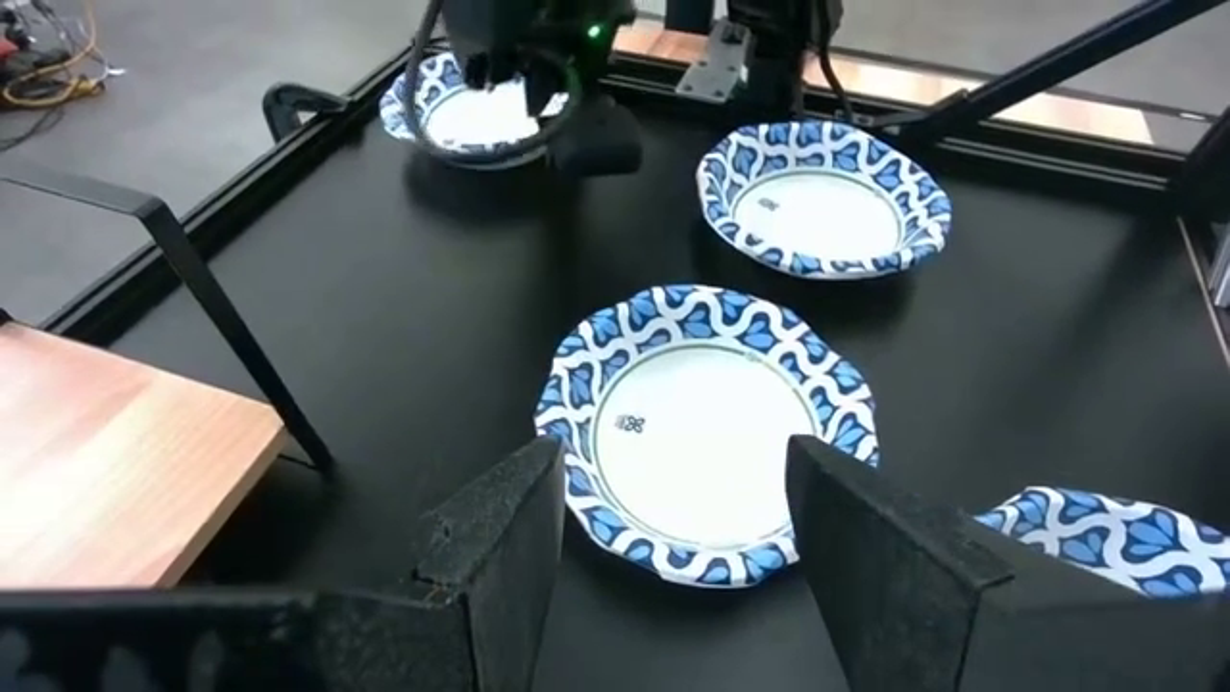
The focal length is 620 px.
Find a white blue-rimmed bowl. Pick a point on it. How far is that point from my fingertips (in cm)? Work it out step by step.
Where the fingertips would meet: at (678, 460), depth ≈ 11.0 cm
White blue-rimmed bowl: at (821, 202), depth ≈ 50.9 cm
Forward = object depth - fingertip depth = 50.9 - 11.0 = 39.9 cm
Right of the fingertips ≈ 15.5 cm
Down from the fingertips ≈ -14.1 cm
Total distance = sqrt(forward^2 + right^2 + down^2) = sqrt(39.9^2 + 15.5^2 + (-14.1)^2) = 45.1 cm
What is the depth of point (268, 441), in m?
0.31
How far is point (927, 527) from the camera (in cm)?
7.1
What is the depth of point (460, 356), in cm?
41.3
